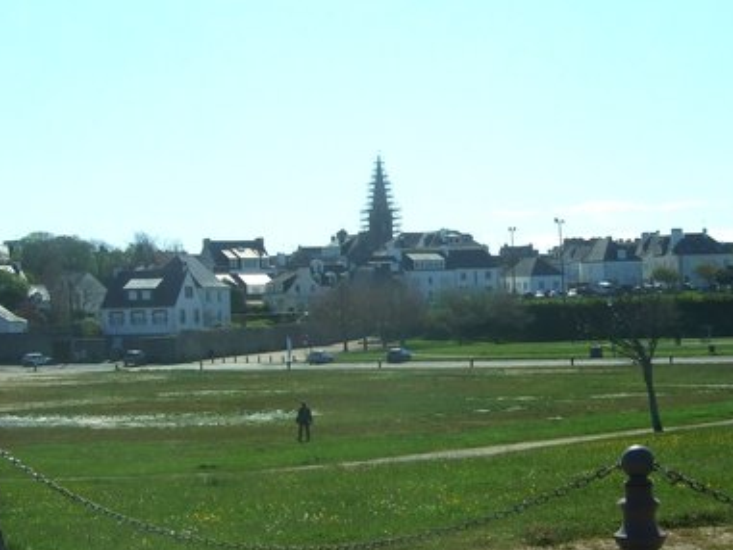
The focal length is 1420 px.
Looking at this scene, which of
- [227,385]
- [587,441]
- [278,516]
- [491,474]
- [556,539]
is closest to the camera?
[556,539]

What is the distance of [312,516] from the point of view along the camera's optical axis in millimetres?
13960

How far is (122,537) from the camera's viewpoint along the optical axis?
12.8 metres

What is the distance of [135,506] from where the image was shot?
15645mm

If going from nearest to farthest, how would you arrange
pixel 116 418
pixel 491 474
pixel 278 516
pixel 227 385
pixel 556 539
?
pixel 556 539
pixel 278 516
pixel 491 474
pixel 116 418
pixel 227 385

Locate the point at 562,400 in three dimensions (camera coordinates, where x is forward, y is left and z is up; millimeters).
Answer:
(51975, -7227, -4650)

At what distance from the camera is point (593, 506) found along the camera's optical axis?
42.8 feet

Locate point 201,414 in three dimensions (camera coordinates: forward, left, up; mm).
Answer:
(54347, 6333, -5356)

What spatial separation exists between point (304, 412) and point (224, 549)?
27.1 meters

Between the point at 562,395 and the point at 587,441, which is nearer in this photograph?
the point at 587,441

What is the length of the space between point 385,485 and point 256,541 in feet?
13.9

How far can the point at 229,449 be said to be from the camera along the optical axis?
114ft

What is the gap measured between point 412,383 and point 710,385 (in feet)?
57.4

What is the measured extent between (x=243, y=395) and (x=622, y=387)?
18.4 meters

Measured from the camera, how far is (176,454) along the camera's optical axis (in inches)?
1265

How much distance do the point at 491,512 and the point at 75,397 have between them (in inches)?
2337

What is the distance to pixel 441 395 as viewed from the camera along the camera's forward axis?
191 feet

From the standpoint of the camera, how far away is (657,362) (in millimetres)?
74081

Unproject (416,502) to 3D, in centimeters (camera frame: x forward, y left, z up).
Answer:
(1446, -51, -233)

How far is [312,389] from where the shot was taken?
226 ft

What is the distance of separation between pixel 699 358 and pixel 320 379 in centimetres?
2055

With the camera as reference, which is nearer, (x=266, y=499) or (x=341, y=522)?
(x=341, y=522)

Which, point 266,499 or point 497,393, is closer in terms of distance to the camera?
point 266,499
